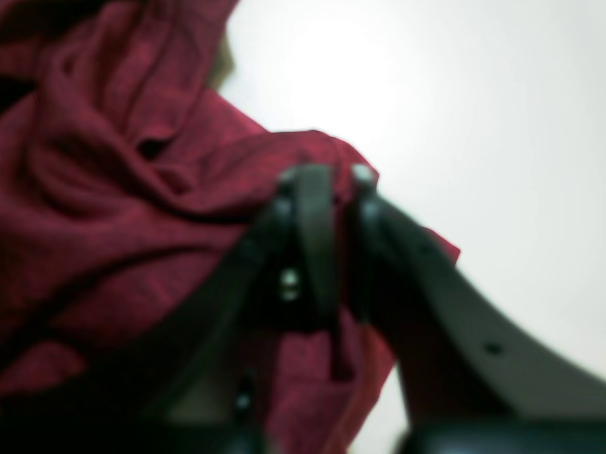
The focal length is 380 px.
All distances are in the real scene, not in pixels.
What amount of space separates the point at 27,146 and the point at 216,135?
0.060 metres

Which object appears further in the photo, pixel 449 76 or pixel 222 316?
pixel 449 76

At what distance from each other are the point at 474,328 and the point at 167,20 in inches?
5.79

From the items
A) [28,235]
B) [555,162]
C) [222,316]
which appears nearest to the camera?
[222,316]

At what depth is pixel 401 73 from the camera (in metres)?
0.168

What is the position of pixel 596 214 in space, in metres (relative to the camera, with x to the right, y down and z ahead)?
(0.140, -0.006, 0.166)

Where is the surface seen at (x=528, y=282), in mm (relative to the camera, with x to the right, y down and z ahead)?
(101, 25, 159)

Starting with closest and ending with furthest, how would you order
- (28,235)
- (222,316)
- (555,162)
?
(222,316) < (28,235) < (555,162)

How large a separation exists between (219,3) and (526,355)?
14.8 centimetres

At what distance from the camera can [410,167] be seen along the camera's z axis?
16.2 centimetres

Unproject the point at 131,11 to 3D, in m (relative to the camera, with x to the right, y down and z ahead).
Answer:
(-0.062, -0.079, 0.141)

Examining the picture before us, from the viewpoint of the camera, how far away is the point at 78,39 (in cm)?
13.9

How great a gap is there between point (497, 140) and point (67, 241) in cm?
17.5

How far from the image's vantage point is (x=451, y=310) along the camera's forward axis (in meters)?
0.063

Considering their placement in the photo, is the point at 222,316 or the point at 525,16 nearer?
the point at 222,316

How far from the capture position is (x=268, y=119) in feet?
0.527

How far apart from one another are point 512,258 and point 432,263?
0.109 metres

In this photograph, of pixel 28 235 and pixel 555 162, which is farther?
pixel 555 162

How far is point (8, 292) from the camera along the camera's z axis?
0.122 meters

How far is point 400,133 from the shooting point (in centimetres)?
16.4

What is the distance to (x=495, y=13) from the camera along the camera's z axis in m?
0.175

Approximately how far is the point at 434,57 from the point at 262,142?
9.6 cm

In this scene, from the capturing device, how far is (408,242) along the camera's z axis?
82mm
